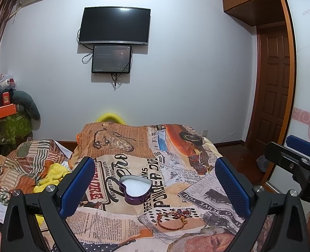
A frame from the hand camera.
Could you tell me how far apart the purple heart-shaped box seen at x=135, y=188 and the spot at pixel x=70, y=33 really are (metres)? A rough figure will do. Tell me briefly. Approximately 1.63 m.
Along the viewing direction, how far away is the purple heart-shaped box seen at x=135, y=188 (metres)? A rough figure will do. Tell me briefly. I'd estimate 0.39 m.
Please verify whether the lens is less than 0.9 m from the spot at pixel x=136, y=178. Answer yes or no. yes
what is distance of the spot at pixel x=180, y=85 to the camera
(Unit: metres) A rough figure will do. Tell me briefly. Estimated at 1.60 m.
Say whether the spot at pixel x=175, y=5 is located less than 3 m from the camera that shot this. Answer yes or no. yes
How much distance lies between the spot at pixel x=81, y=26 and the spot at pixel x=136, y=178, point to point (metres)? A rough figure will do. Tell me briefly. ~1.51 m
